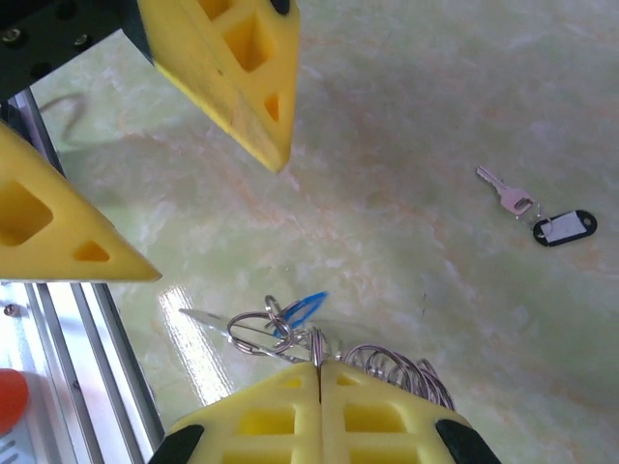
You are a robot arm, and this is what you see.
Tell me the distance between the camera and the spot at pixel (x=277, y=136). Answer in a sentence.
Measured from the camera, the spot at pixel (x=277, y=136) is 9.6 cm away.
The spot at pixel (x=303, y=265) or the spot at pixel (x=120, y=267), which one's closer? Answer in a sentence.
The spot at pixel (x=120, y=267) and the spot at pixel (x=303, y=265) differ in depth, and the closer of them is the spot at pixel (x=120, y=267).
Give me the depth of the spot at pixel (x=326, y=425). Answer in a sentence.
The scene depth at the spot at pixel (x=326, y=425) is 6.3 cm.
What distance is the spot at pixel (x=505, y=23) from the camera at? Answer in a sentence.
The distance from the camera to the spot at pixel (x=505, y=23) is 36.4 cm.
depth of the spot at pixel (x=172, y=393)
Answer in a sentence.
The depth of the spot at pixel (x=172, y=393) is 29.8 cm.
